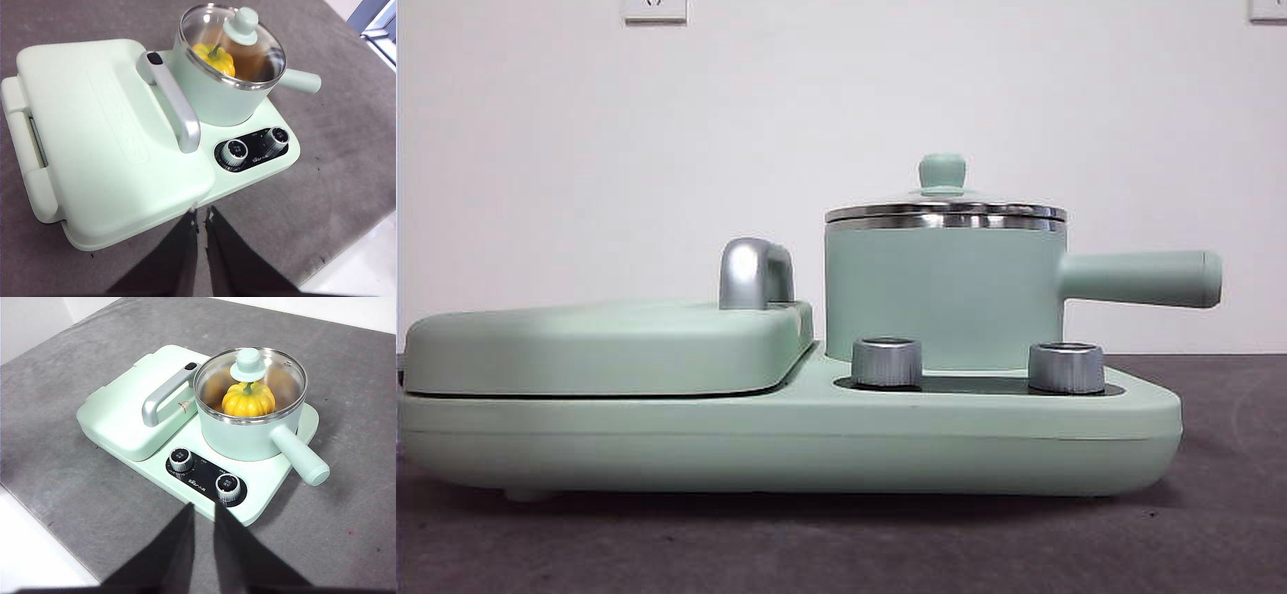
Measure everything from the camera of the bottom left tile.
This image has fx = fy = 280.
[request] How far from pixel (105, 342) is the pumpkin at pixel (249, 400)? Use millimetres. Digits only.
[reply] 565
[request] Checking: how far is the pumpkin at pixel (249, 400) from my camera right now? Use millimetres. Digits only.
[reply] 421
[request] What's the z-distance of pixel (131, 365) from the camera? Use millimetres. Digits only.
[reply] 711
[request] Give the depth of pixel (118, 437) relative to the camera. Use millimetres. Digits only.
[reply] 430
